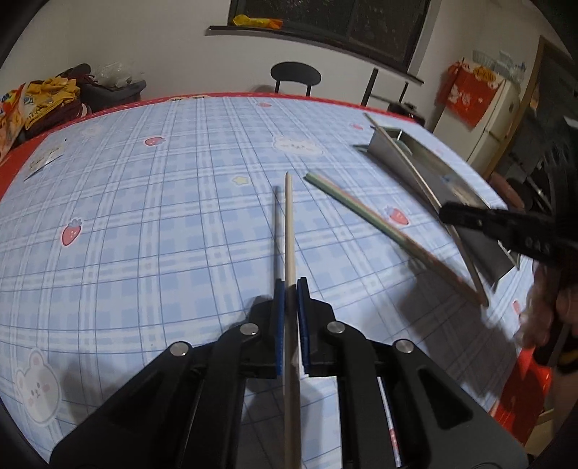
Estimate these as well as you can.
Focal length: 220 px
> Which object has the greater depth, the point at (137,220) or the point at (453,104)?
the point at (453,104)
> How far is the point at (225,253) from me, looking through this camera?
15.0 cm
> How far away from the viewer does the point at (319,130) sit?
32.7 cm
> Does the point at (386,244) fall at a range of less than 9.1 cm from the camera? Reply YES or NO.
NO
